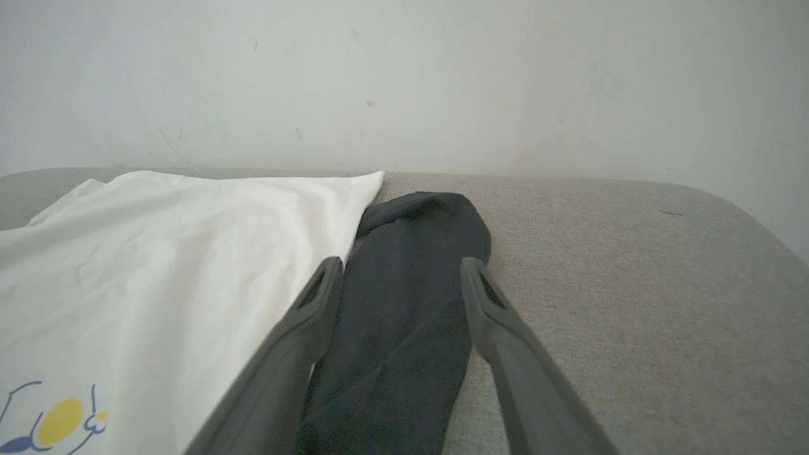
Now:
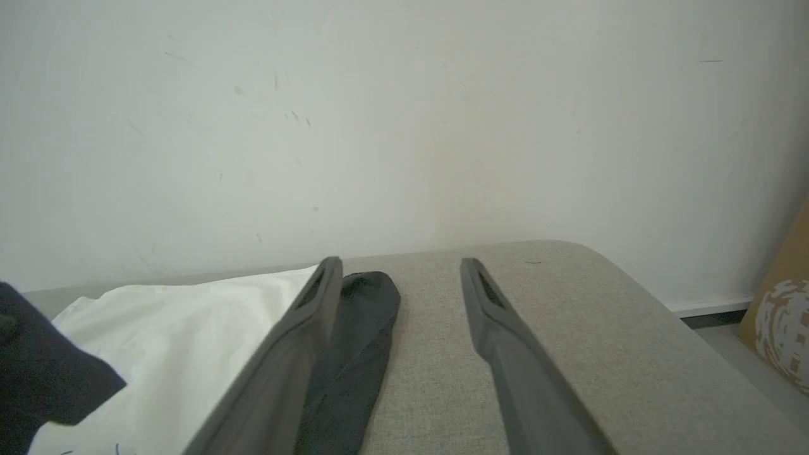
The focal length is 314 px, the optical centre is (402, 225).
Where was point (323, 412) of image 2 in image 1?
[382, 398]
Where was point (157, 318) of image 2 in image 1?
[170, 215]
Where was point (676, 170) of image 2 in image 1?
out of view
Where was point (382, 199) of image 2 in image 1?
[456, 100]
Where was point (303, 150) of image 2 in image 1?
[363, 15]
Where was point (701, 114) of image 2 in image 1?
out of view
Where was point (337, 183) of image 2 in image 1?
[402, 71]
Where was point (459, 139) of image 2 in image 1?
[587, 22]
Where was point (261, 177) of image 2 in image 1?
[305, 51]
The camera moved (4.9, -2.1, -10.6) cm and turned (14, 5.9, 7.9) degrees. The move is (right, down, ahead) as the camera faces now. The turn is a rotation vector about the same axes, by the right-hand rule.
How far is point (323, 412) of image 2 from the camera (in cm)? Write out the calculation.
Same point in image 1: (382, 398)
Lens distortion: small
Without the rotation = (382, 398) rotated by (-14, -5.9, -7.9) degrees = (377, 522)
Shift in y = 522 - 412 = 110 px
Pixels from centre = 522 - 225 = 297 px
Depth = (focal length * move down - pixels from centre * move ahead) / shift = (314 * (-2.1) - 297 * (-10.6)) / 110 = (-659.4 - (-3148.2)) / 110 = 2488.8 / 110 = 22.6 cm
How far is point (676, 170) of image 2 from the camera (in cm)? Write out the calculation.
Same point in image 1: out of view, so can't triangulate
Estimated depth ~ 54.7 cm
